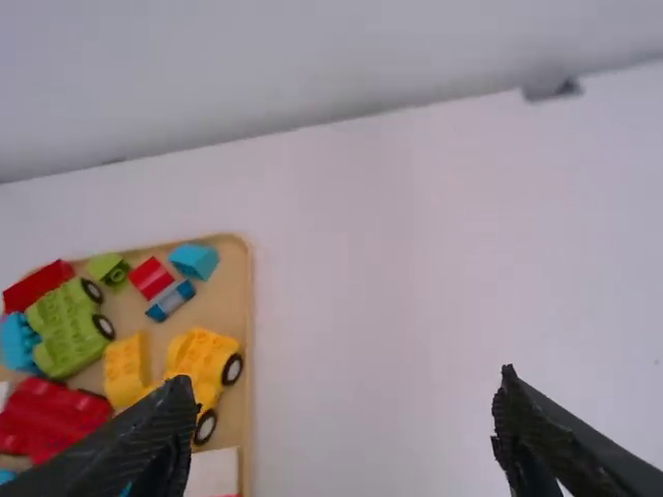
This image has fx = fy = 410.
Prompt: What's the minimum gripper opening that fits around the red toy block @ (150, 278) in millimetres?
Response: 32

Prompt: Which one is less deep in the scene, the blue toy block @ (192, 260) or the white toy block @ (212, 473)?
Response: white toy block

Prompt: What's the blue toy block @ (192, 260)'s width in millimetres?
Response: 45

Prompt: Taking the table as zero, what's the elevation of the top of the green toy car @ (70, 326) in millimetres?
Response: 33

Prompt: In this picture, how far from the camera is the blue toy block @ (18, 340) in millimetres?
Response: 371

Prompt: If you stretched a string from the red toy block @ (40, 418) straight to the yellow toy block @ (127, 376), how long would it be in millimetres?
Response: 73

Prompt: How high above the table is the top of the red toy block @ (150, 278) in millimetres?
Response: 33

